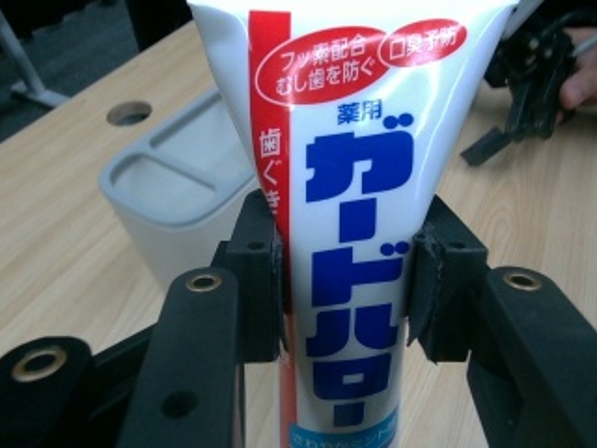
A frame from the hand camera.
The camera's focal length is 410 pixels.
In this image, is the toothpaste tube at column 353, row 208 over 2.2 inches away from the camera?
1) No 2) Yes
2) Yes

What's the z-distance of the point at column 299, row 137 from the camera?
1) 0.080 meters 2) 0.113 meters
1) 0.080 meters

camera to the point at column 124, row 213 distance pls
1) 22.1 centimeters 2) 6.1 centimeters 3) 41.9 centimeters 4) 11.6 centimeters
1) 22.1 centimeters

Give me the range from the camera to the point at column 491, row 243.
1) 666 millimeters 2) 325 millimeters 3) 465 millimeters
2) 325 millimeters

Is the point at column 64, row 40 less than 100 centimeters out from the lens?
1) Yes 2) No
2) No

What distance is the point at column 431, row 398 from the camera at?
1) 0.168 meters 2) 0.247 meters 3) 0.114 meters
2) 0.247 meters

